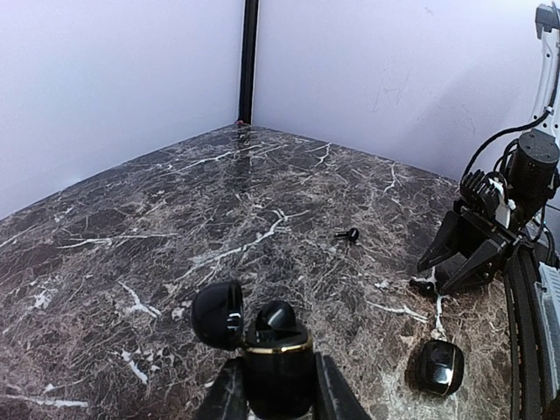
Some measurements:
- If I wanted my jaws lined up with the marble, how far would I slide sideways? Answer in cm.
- left: 20.1 centimetres
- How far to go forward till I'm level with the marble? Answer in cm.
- approx. 20.0 centimetres
